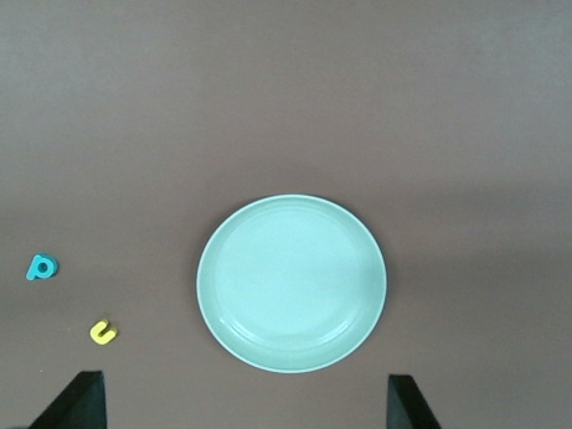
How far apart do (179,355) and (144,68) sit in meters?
0.314

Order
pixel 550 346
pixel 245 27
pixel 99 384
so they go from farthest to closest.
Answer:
pixel 550 346 > pixel 245 27 > pixel 99 384

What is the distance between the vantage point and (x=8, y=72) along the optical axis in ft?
1.558

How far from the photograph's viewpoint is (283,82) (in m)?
0.481

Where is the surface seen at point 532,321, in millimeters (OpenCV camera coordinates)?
(278, 121, 540)

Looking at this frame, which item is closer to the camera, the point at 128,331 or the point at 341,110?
the point at 341,110

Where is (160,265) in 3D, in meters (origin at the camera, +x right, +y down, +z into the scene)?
(-0.136, 0.056, 0.521)

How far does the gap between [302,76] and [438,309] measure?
0.294 m

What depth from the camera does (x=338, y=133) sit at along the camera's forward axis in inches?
19.38

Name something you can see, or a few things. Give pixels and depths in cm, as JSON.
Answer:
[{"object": "green plate", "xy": [292, 282], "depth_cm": 52.3}]

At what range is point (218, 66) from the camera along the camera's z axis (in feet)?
1.563

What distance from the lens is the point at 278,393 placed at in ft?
1.825

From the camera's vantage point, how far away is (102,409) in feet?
0.498

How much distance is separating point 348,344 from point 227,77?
308 millimetres

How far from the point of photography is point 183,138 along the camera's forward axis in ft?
1.612

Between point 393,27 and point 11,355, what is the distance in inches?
21.56

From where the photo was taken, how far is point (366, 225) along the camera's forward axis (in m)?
0.514

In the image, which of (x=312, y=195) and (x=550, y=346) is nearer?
(x=312, y=195)
